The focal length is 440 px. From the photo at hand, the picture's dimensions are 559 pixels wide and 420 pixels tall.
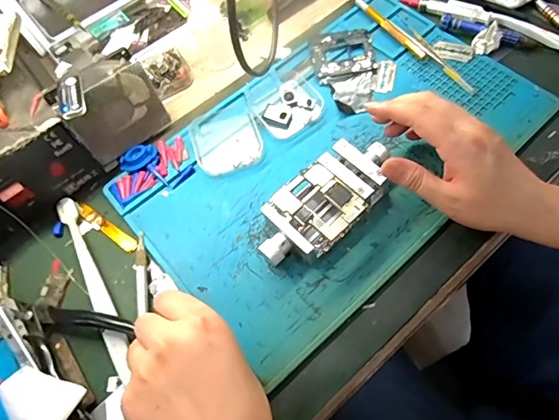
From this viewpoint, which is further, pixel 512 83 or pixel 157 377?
pixel 512 83

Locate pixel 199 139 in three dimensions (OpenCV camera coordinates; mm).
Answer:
(-76, -69, 434)

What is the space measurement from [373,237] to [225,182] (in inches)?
5.77

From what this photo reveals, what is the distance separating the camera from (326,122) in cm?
42.5

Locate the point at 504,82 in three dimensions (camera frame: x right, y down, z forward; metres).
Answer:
(0.223, -0.126, 0.408)

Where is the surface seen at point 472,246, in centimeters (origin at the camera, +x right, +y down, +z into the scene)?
(16.0, 3.0, 34.5)

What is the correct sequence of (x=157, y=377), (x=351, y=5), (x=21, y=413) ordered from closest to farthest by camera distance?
(x=157, y=377) < (x=21, y=413) < (x=351, y=5)

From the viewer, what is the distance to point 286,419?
332mm

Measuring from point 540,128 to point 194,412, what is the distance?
36.6cm

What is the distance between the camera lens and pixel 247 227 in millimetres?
389

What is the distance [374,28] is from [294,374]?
362mm

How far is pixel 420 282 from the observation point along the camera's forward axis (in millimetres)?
343

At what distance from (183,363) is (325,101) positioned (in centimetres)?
28.2

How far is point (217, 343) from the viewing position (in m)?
0.267

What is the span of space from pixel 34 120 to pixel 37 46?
205 mm

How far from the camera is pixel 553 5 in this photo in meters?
0.438

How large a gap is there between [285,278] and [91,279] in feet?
0.531

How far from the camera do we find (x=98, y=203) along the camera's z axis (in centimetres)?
42.7

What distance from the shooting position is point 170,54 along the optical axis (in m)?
0.489

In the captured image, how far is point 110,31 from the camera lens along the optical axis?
538 mm

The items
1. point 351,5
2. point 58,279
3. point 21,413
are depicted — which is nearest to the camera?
point 21,413

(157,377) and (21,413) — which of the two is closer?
(157,377)

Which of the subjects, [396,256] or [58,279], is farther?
[58,279]
